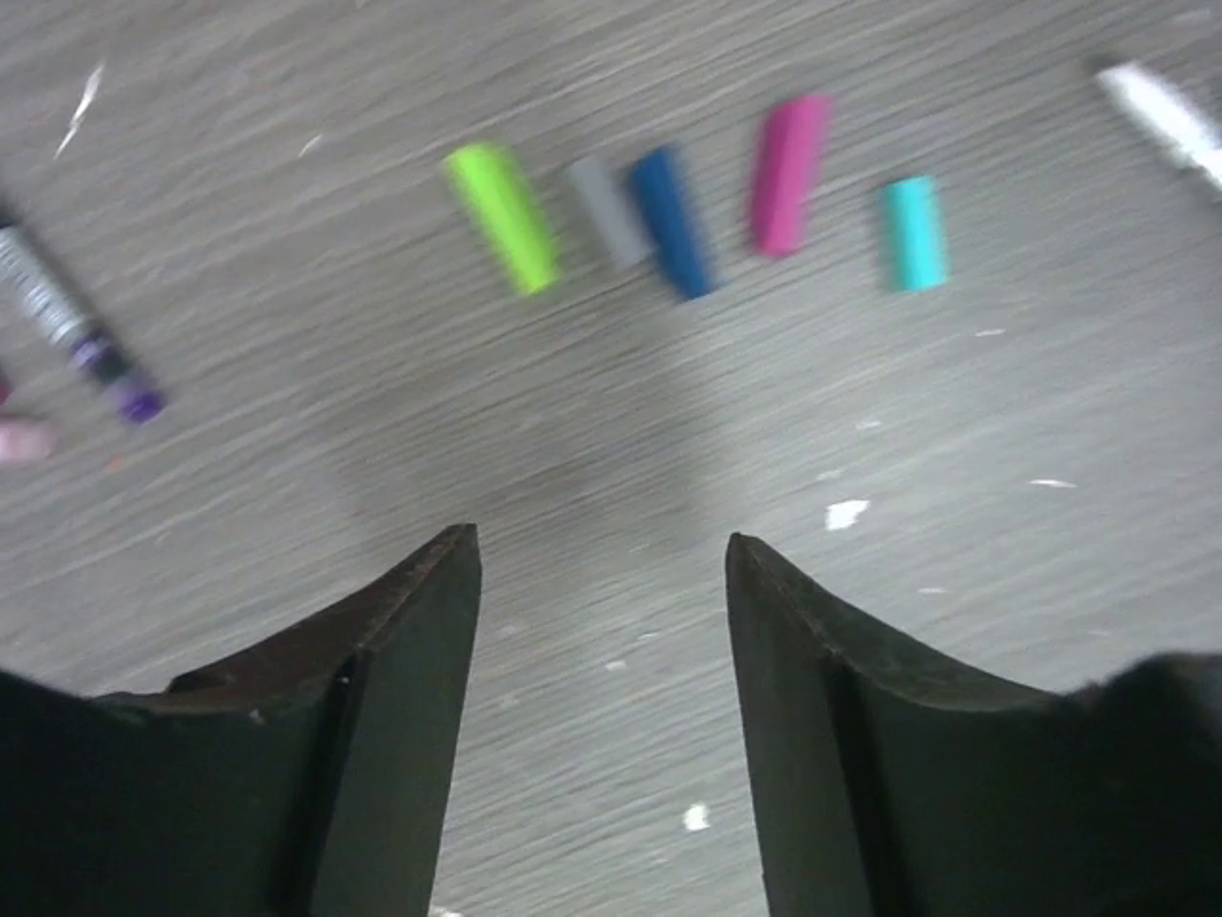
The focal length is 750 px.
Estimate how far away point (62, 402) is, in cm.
20.9
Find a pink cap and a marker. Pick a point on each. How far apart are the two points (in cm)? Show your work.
Pink cap: at (795, 128), depth ≈ 19.9 cm
Marker: at (52, 306), depth ≈ 19.9 cm
Gap in the image plane ≈ 20.5 cm
Depth gap = 19.9 − 19.9 = 0.0 cm
Straight-line distance = √(gap in the image plane² + depth gap²) = √(20.5² + 0.0²) = 20.5 cm
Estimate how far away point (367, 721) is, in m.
0.086
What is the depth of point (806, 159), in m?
0.201
